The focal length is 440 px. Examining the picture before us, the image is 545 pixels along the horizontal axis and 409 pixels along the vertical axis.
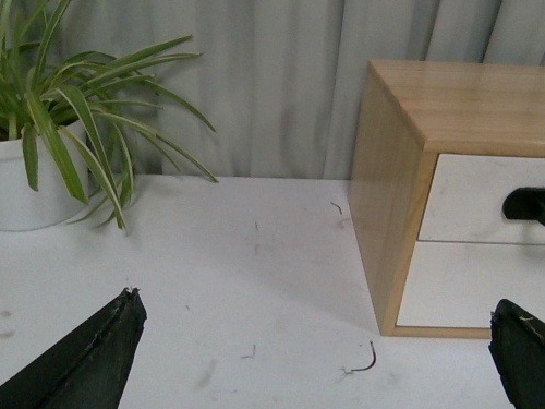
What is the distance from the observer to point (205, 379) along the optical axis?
15.26 inches

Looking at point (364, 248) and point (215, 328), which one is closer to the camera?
point (215, 328)

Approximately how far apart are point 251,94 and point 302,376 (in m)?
0.41

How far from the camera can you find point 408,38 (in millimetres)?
578

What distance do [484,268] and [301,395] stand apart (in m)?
0.20

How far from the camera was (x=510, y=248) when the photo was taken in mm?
369

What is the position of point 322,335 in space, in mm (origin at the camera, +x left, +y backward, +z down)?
(-50, -435, 131)

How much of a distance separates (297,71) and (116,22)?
0.839ft

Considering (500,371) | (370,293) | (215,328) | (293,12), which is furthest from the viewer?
(293,12)

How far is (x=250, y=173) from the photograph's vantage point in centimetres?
71.8

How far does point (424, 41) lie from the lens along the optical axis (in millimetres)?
584

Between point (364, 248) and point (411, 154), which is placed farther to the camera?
point (364, 248)

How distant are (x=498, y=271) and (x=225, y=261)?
29.9cm

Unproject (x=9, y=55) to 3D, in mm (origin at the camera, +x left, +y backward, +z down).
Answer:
(339, -553, -192)

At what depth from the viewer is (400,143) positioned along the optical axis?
38.5cm

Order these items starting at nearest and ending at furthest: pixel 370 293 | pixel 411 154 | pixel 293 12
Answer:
pixel 411 154 < pixel 370 293 < pixel 293 12

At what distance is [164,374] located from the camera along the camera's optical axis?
39.0 centimetres

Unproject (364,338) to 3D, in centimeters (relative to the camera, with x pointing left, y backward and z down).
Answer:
(-9.2, -43.2, 13.3)

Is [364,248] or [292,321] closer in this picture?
[292,321]

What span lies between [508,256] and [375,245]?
0.14 meters

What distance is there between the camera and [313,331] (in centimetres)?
44.0

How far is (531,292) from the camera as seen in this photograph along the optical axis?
395 mm

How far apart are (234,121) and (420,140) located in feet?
1.25
